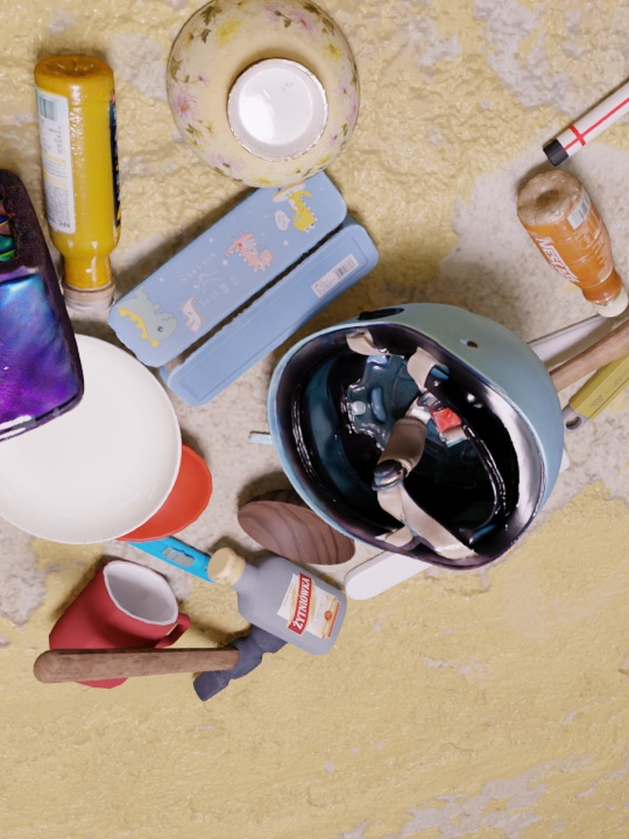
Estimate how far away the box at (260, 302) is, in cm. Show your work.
Edges: (137, 359), (342, 195)
Real size ≈ 21.2 cm
Size in pixels = √((342 − 137)² + (359 − 195)²) = 263 px
Focal length ≈ 1070 px
Depth = focal length × real size ÷ size in pixels = 1070 × 21.2 ÷ 263 = 86.3 cm
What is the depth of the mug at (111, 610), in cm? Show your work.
Edges: (52, 627), (190, 624)
Real size ≈ 13.5 cm
Size in pixels = √((190 − 52)² + (627 − 624)²) = 138 px
Depth = focal length × real size ÷ size in pixels = 1070 × 13.5 ÷ 138 = 104.7 cm
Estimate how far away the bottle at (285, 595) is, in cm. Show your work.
Edges: (209, 563), (341, 627)
Real size ≈ 14.9 cm
Size in pixels = √((341 − 209)² + (627 − 563)²) = 147 px
Depth = focal length × real size ÷ size in pixels = 1070 × 14.9 ÷ 147 = 108.5 cm
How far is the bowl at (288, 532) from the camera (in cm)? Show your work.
Edges: (257, 495), (340, 564)
Real size ≈ 10.4 cm
Size in pixels = √((340 − 257)² + (564 − 495)²) = 108 px
Depth = focal length × real size ÷ size in pixels = 1070 × 10.4 ÷ 108 = 103.0 cm
